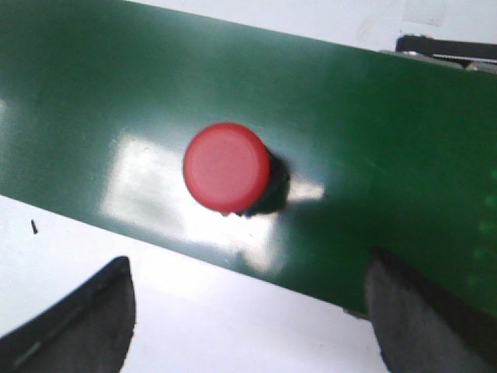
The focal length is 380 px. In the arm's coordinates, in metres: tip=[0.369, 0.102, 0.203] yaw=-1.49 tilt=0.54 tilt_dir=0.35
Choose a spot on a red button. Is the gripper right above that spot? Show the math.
Red button: at (227, 158)
Where the gripper would land: (285, 261)
Offset right in the image ≈ -0.014 m
Offset up in the image ≈ 0.043 m
Image right, in the arm's axes = (cos(yaw), sin(yaw)) = (cos(-1.49), sin(-1.49)) = (0.081, -0.997)
Image up, in the arm's axes = (-sin(yaw), cos(yaw)) = (0.997, 0.081)
Move = offset right × image right + offset up × image up = -0.014 × (0.081, -0.997) + 0.043 × (0.997, 0.081) = (0.042, 0.017) m
New position = tip + move = (0.369, 0.102) + (0.042, 0.017) = (0.411, 0.119) m
Distance to move = √(0.042² + 0.017²) = 0.045 m
Lined up (within 0.02 m)? 0.045 ≥ 0.02, so no
